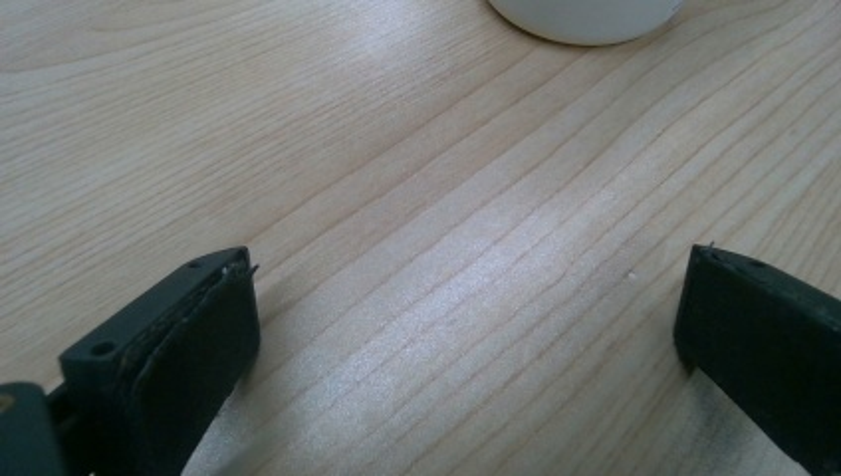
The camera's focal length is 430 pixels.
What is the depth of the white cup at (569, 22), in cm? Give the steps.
Physical span: about 4.9 cm
Endpoints: (512, 22), (663, 22)
Apparent span = 663 - 512 = 151 px
Depth = focal length * physical span / apparent span = 430 * 4.9 / 151 = 14.0 cm
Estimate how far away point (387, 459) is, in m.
0.093
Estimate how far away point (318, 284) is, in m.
0.108
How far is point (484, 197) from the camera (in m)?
0.119
